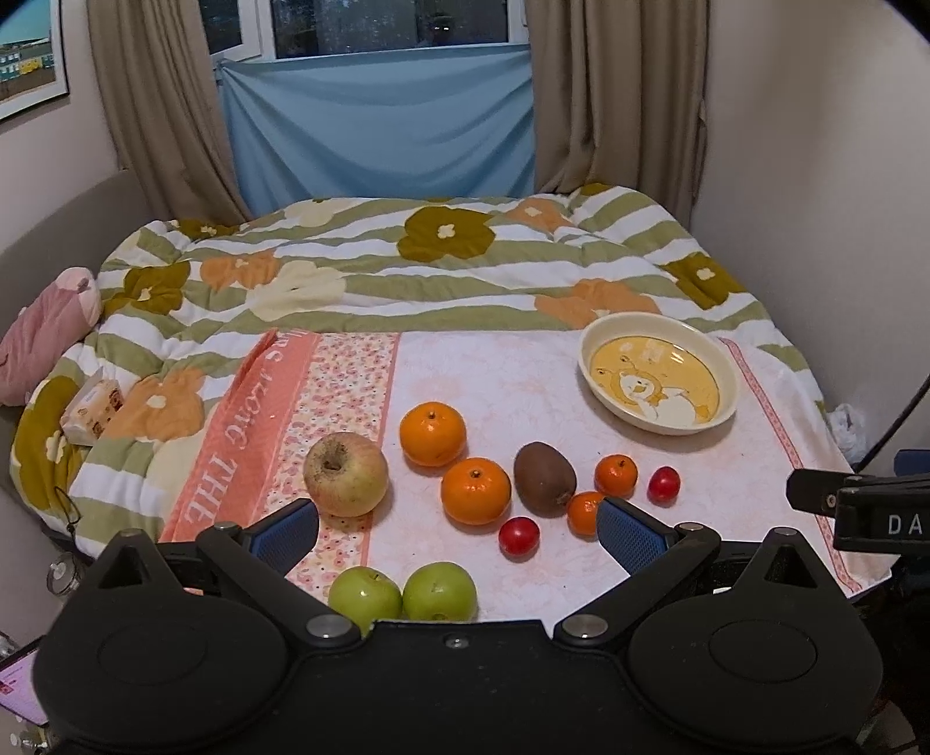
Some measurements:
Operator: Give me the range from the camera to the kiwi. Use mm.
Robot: 354 mm
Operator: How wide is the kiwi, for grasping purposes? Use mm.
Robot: 53 mm
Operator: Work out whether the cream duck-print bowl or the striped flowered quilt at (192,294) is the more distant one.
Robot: The striped flowered quilt
